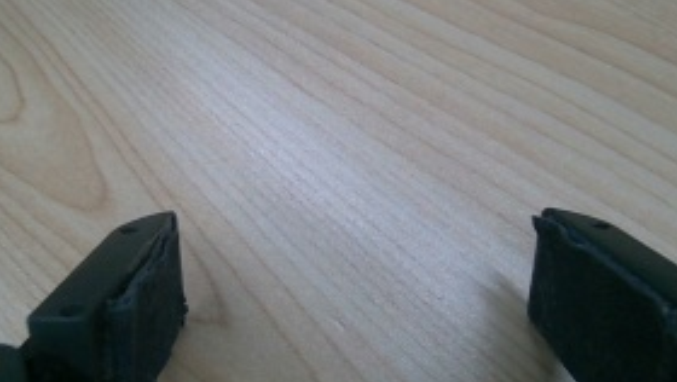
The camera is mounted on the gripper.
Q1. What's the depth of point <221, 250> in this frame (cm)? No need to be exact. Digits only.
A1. 11

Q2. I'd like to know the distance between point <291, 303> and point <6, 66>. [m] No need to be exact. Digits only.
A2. 0.10

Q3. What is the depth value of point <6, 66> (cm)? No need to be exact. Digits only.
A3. 14

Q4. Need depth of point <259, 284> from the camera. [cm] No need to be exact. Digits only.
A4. 11

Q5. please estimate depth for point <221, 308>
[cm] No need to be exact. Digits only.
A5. 11

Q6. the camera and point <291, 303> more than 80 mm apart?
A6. Yes.

